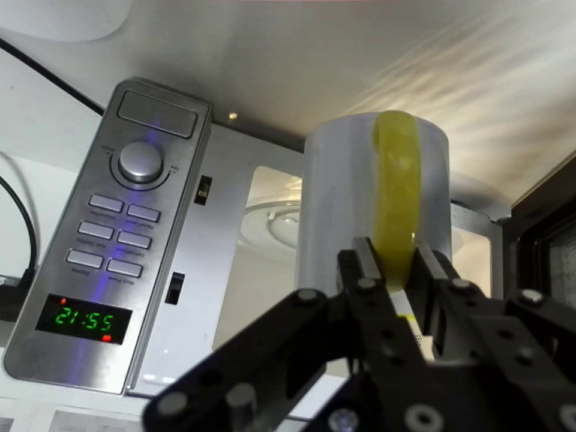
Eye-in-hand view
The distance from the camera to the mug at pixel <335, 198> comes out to 17.9 cm.
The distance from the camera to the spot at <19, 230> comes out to 57.1 cm.
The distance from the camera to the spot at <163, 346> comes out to 32.3 cm.
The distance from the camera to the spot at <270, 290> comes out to 64.5 cm.
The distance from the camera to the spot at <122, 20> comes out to 28.8 cm.
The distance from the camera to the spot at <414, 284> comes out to 15.2 cm.
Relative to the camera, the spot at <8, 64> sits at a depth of 39.3 cm.
